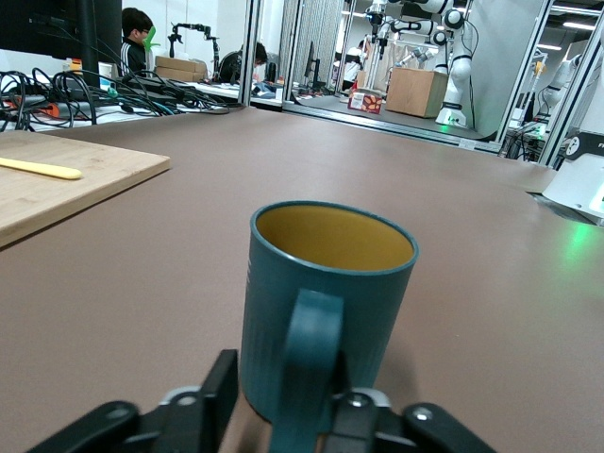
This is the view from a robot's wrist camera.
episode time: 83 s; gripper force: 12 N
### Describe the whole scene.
A dark teal mug with a yellow inside stands on a brown tabletop, right by the black gripper jaws. A wooden board with a yellow-handled utensil lies to the left. In the background are tangled cables, a monitor, people, and white robot arms near a cardboard box.

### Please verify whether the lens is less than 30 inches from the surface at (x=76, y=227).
Yes.

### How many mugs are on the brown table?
One

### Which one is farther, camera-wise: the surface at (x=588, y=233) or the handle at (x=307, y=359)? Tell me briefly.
The surface at (x=588, y=233) is the more distant one.

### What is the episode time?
83 s

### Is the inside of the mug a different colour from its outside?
Yes, it is.

